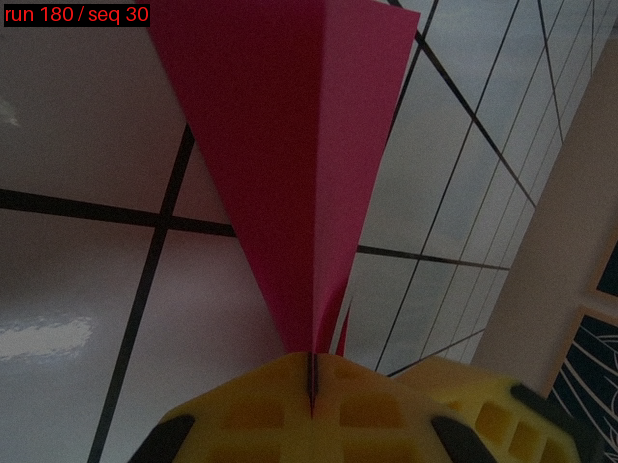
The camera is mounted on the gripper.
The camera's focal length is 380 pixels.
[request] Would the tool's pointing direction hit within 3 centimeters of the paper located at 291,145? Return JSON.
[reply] {"answer": false}
